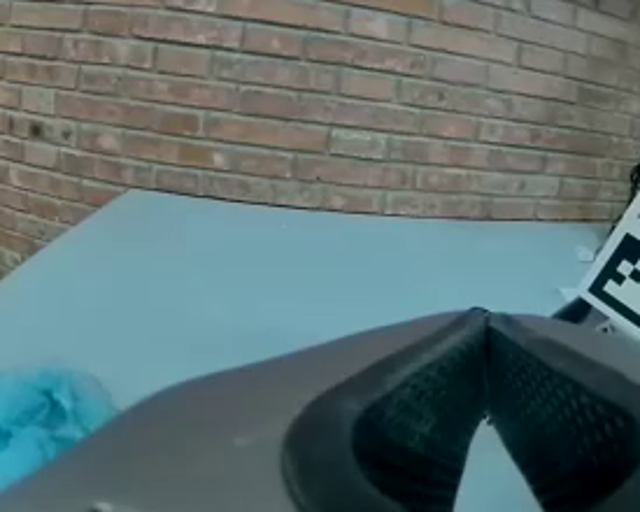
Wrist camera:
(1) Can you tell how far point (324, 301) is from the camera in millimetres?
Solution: ~510 millimeters
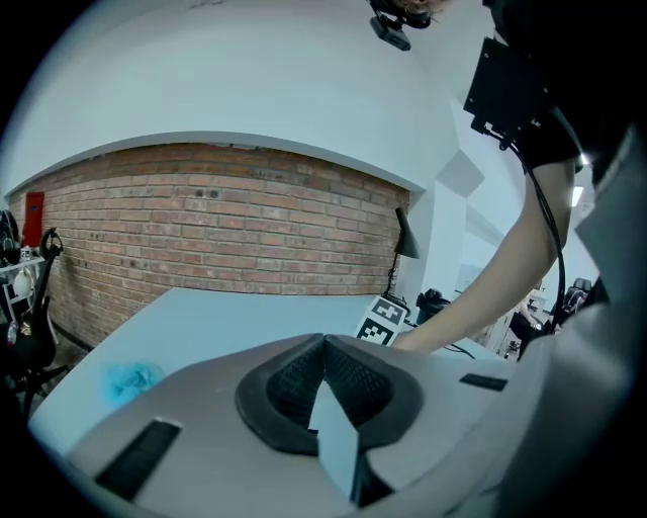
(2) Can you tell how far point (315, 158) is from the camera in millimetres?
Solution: ~679 millimeters
